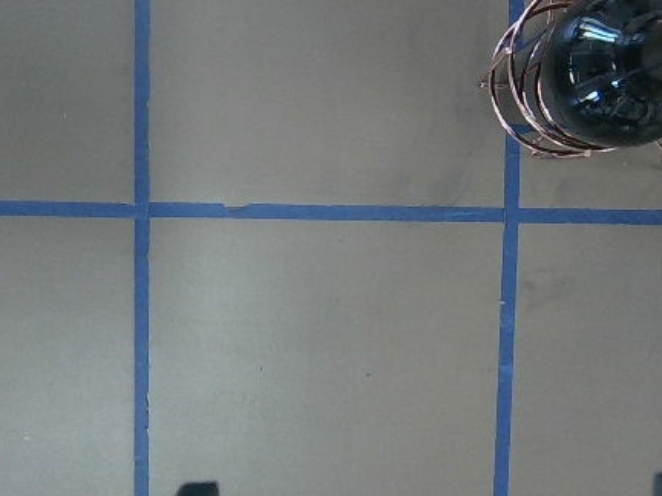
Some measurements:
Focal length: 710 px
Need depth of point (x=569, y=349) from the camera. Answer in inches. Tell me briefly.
Depth: 18.4 inches.
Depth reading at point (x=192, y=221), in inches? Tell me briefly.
Roughly 18.8 inches.
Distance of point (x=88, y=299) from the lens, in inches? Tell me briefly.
Roughly 19.2 inches.
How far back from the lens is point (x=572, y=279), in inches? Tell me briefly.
About 18.2 inches from the camera.
